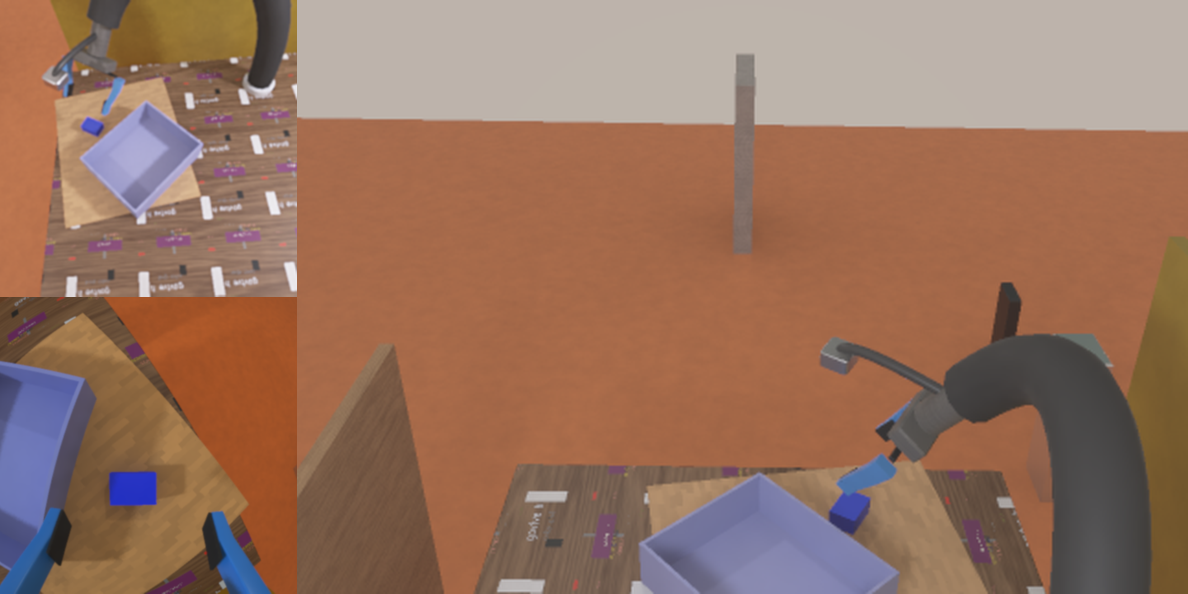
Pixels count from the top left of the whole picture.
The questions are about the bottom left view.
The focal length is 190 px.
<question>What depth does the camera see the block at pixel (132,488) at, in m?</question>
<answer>0.209</answer>
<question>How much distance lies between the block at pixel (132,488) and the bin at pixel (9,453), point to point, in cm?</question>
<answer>18.6</answer>
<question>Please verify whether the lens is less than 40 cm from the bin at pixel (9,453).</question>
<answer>Yes.</answer>
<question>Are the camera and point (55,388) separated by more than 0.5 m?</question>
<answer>No.</answer>
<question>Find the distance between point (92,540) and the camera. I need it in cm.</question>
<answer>22.4</answer>
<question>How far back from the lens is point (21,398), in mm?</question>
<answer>228</answer>
